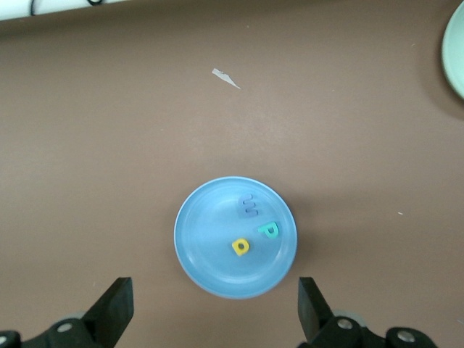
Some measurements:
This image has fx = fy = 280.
Current distance from fingertips to the blue plate located at (202, 254)?
I'd put it at 0.317 m.
